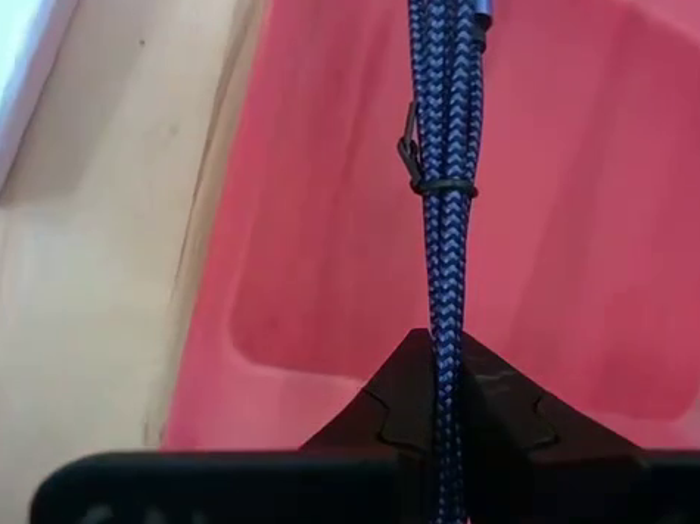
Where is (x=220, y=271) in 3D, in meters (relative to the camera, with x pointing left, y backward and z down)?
(0.043, -0.165, 0.003)

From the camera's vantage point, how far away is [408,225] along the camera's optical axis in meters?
0.173

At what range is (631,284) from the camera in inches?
7.84

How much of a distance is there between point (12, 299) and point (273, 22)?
0.117 meters

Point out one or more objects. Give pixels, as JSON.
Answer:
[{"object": "floppy braided cable", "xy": [442, 174]}]

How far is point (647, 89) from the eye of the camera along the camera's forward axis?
178 millimetres

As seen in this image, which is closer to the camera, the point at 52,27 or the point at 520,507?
the point at 520,507

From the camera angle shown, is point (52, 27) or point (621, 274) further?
point (621, 274)

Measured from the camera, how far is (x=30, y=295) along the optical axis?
0.512 ft

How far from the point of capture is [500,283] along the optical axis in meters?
0.186

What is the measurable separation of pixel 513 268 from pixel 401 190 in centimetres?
5.7

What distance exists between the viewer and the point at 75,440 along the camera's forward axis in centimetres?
17.1

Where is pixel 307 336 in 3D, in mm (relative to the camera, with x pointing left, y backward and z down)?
(15, -177, 27)

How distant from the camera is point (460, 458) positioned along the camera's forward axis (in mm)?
82

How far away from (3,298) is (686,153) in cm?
25.6

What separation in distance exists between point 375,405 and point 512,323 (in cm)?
13.8

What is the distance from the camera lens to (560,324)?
19.7cm

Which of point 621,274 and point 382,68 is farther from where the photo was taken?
point 621,274
